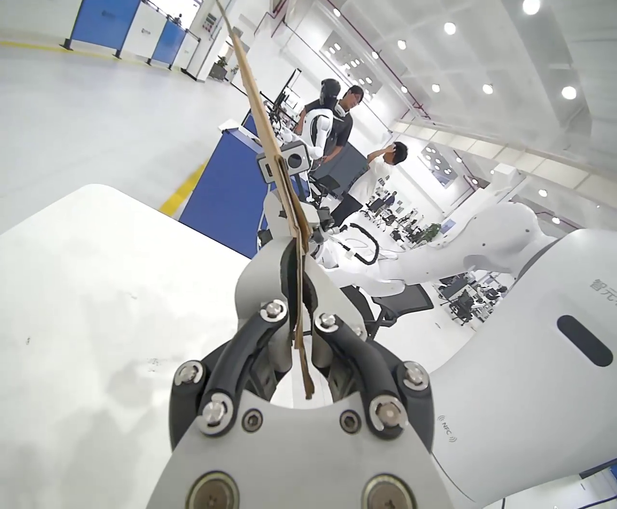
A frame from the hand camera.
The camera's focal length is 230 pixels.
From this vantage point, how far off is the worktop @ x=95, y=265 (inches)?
16.4 inches

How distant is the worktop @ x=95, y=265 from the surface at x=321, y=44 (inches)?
330.3 inches

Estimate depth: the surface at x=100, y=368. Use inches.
12.4 inches

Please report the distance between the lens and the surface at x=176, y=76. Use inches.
204.8 inches

